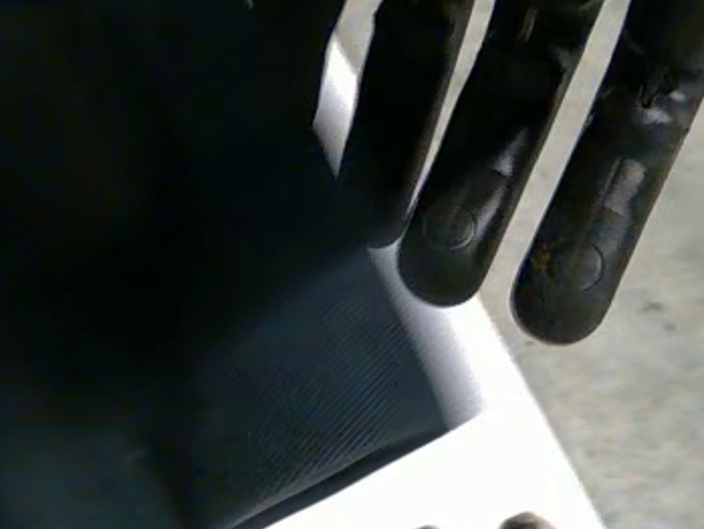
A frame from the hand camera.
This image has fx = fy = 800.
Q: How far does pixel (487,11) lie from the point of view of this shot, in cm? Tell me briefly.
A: Seen from the camera, pixel (487,11) lies at a depth of 57.5 cm.
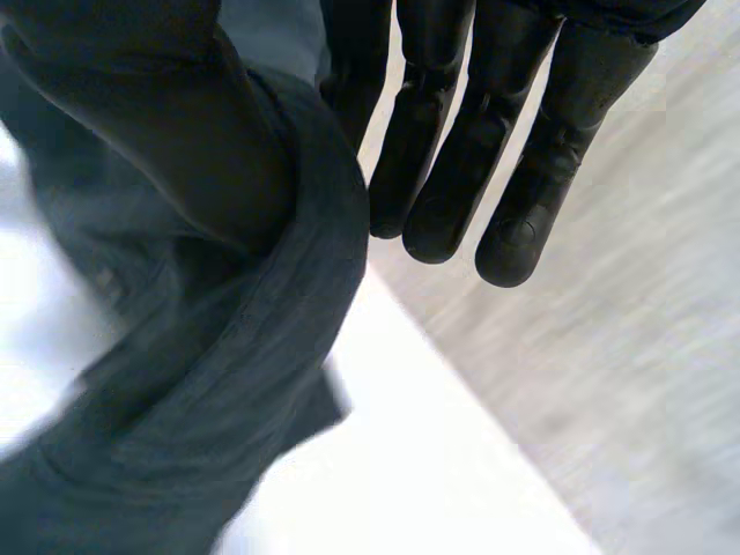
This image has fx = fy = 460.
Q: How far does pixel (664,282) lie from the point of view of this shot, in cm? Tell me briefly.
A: Seen from the camera, pixel (664,282) lies at a depth of 52.4 cm.
